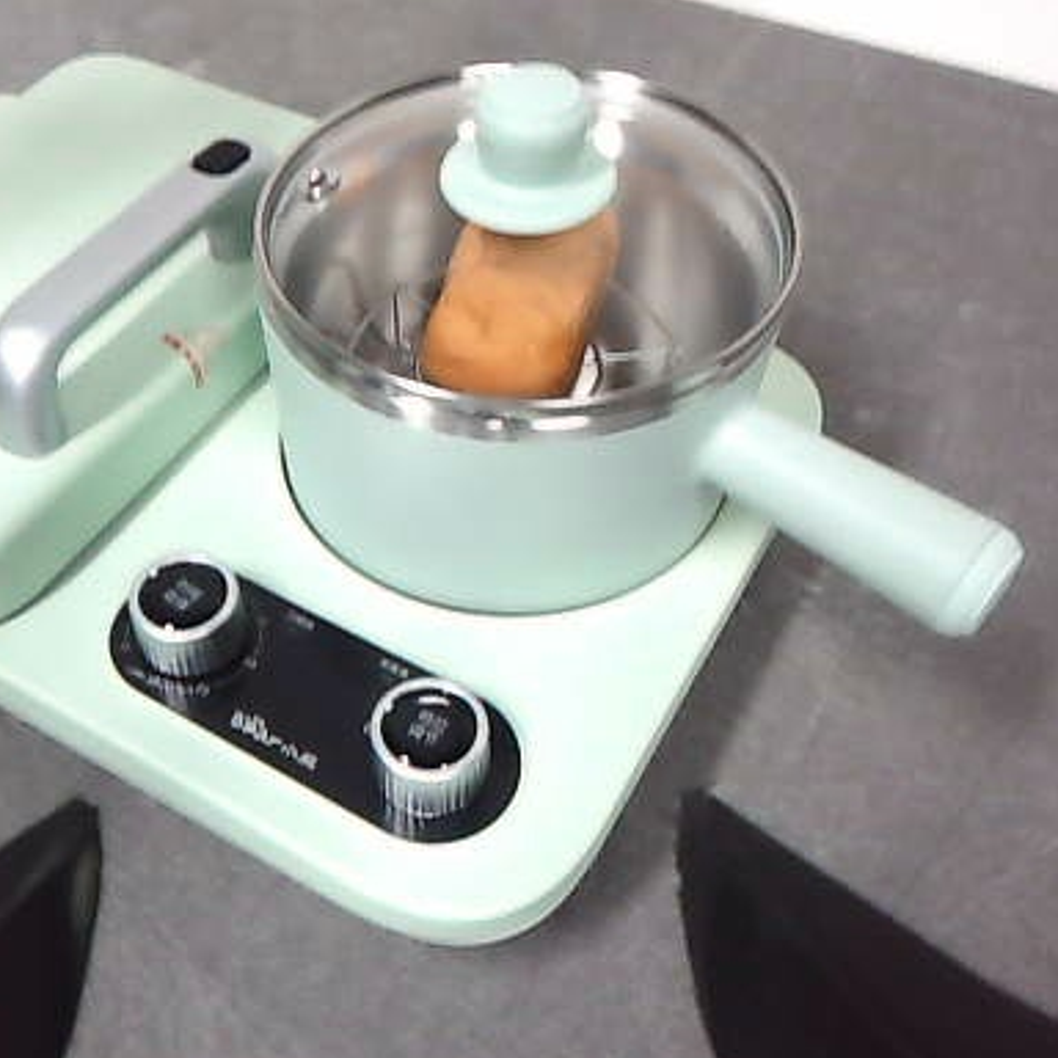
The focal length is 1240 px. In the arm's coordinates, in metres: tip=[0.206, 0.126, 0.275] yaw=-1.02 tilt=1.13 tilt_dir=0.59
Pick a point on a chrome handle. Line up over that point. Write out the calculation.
Chrome handle: at (202, 196)
Spot straight below the gripper: below the image
Gap right in the image ≈ -0.069 m
Gap up in the image ≈ 0.296 m
Image right, in the arm's axes = (cos(yaw), sin(yaw)) = (cos(-1.02), sin(-1.02)) = (0.523, -0.852)
Image up, in the arm's axes = (-sin(yaw), cos(yaw)) = (0.852, 0.523)
Move = gap right * image right + gap up * image up = -0.069 * (0.523, -0.852) + 0.296 * (0.852, 0.523) = (0.216, 0.214) m
New position = tip + move = (0.206, 0.126) + (0.216, 0.214) = (0.422, 0.340) m
Distance to move = sqrt(0.216^2 + 0.214^2) = 0.304 m
Lined up already (within 0.02 m)? 0.304 >= 0.02, so no
